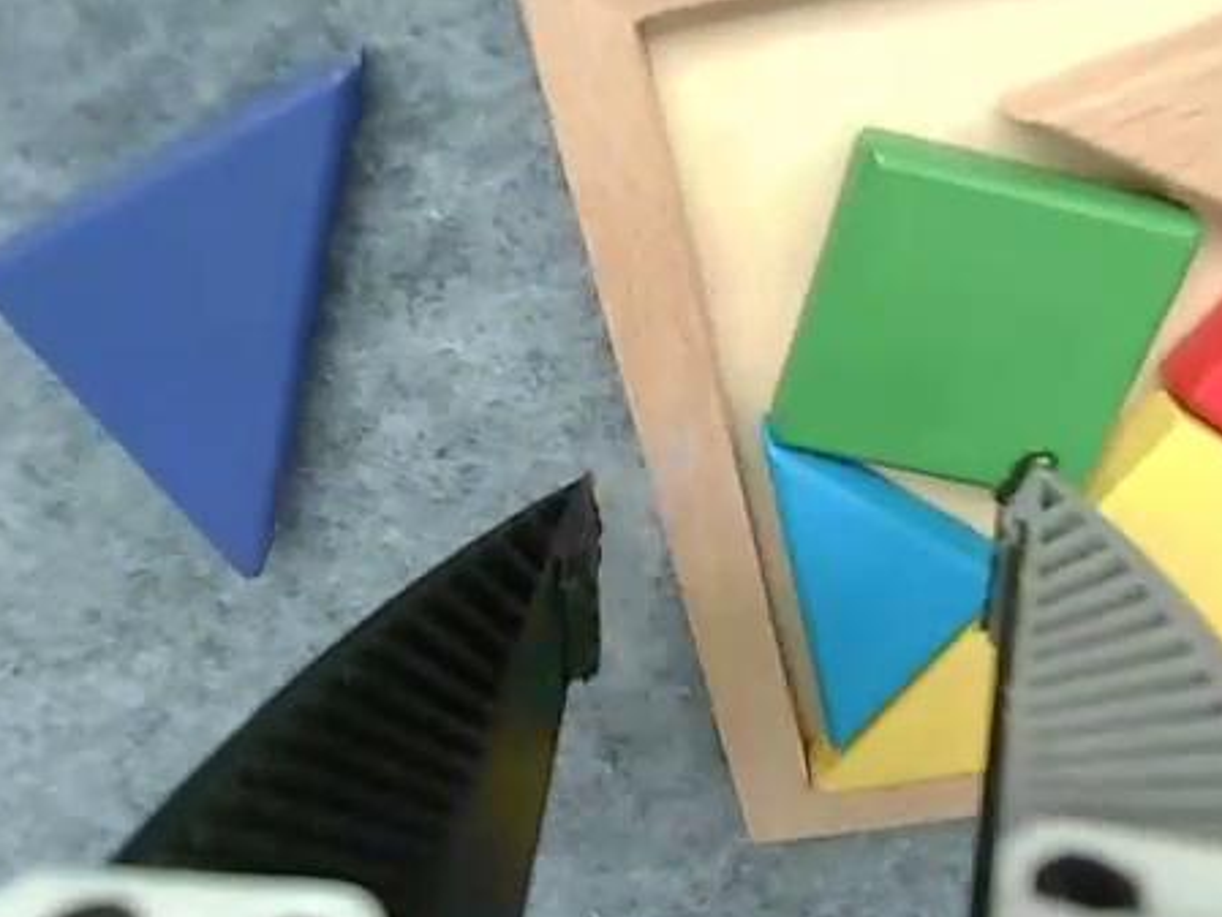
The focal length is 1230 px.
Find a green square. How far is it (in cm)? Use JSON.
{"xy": [989, 295], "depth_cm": 12.5}
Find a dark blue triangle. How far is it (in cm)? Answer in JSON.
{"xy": [167, 289], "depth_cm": 12.8}
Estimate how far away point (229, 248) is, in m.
0.125
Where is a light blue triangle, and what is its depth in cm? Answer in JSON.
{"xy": [894, 570], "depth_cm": 14.2}
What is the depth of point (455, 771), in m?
0.092
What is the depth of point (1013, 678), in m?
0.093
